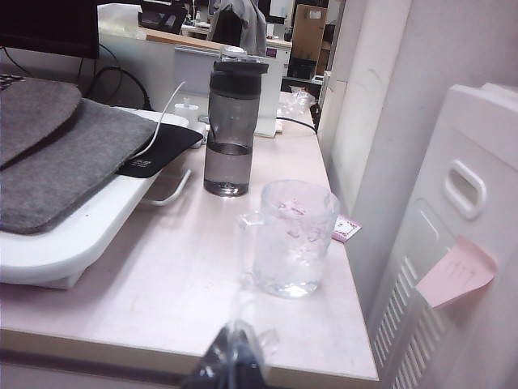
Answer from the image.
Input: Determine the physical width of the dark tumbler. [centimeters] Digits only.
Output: 6.4
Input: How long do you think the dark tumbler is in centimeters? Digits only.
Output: 19.1
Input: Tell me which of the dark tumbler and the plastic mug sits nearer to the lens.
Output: plastic mug
